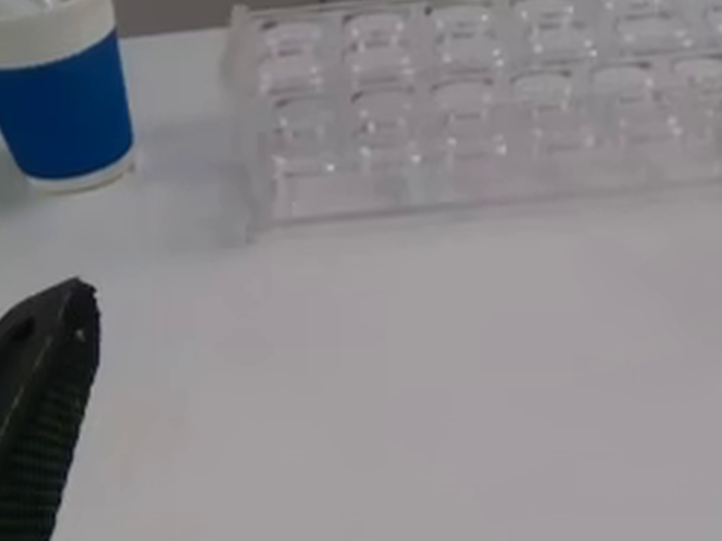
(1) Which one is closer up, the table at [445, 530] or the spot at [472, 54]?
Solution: table at [445, 530]
